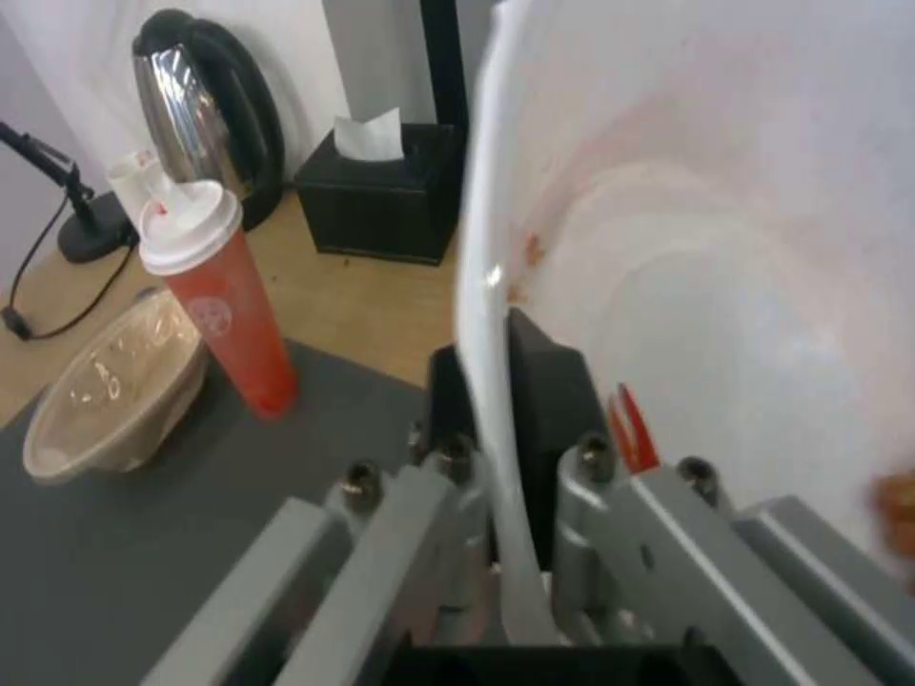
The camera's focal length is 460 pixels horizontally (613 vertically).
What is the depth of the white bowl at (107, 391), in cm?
49.8
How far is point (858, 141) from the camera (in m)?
0.173
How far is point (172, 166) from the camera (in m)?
0.704
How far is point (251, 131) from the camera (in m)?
0.713
